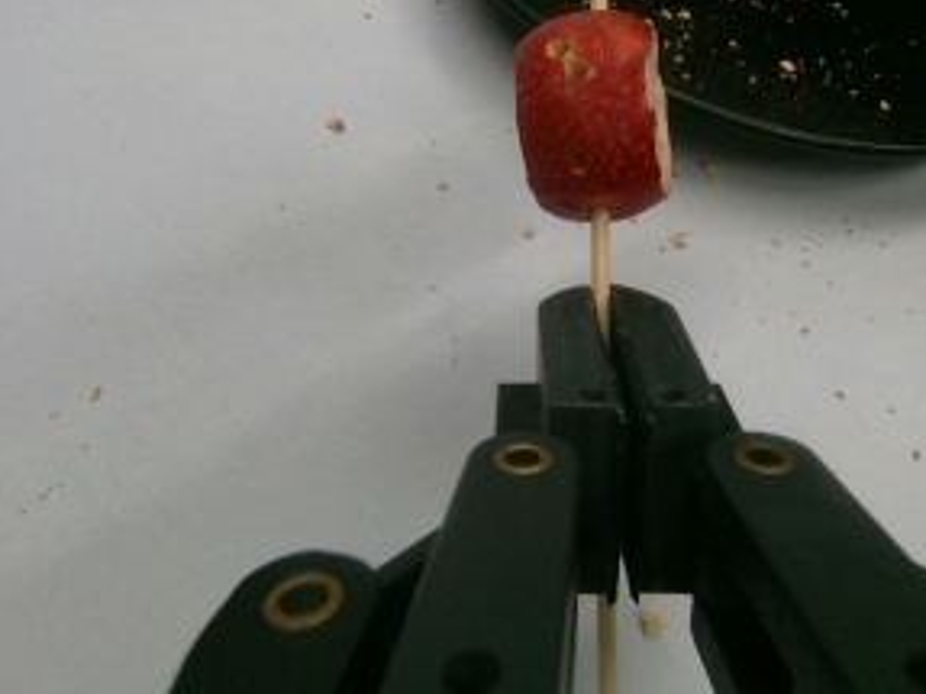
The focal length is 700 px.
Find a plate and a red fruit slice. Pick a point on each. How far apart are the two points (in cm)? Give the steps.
Plate: at (869, 37), depth ~ 22.2 cm
Red fruit slice: at (588, 88), depth ~ 8.5 cm
Offset in the image plane ~ 11.8 cm
Depth offset = 22.2 - 8.5 = 13.7 cm
Straight-line distance = sqrt(offset in the image plane**2 + depth offset**2) = sqrt(11.8**2 + 13.7**2) = 18.1 cm
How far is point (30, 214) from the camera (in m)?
0.147
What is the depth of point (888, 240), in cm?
18.4
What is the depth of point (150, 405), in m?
0.128
